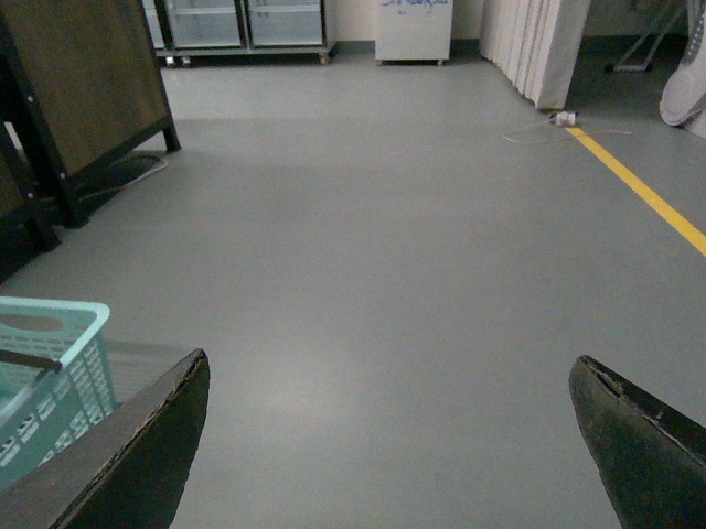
Input: Which is closer to the camera if you compare the surface at (623,486) and the surface at (148,55)? Answer in a sentence.
Output: The surface at (623,486) is in front.
Input: is the basket at pixel (49,374) further away than 200 millimetres from cam
Output: Yep
Input: Quick one: the surface at (166,376) nearer the lens than the surface at (76,461)?
Output: Nope
Input: Report the depth value at the surface at (35,228). Tell me briefly.
Output: Close to 1148 millimetres.
